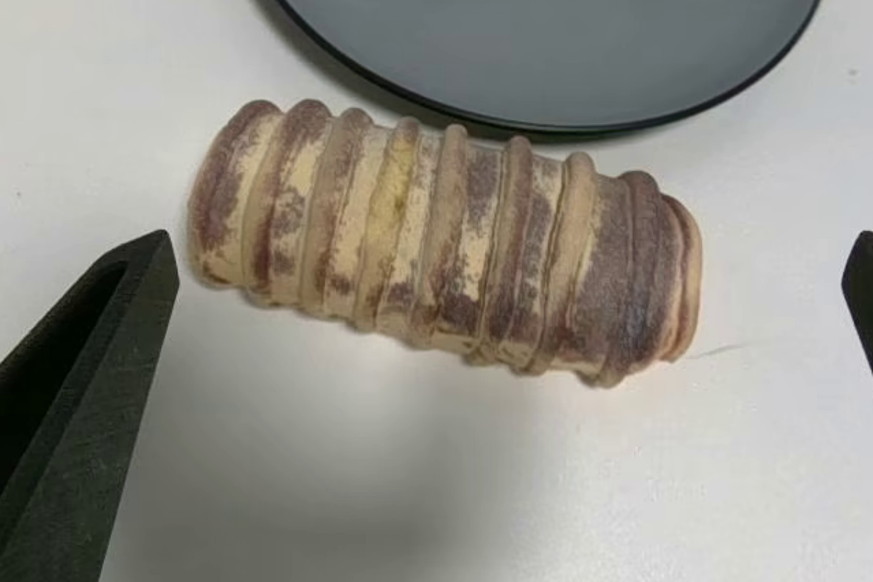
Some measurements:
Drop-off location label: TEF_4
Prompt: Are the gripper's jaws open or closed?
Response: Open

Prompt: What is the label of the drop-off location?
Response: TEF_4

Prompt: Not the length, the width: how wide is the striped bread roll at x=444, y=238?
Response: 2.6 inches

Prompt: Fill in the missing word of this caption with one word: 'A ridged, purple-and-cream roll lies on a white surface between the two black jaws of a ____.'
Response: Gripper

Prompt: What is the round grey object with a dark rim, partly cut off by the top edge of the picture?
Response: A plate

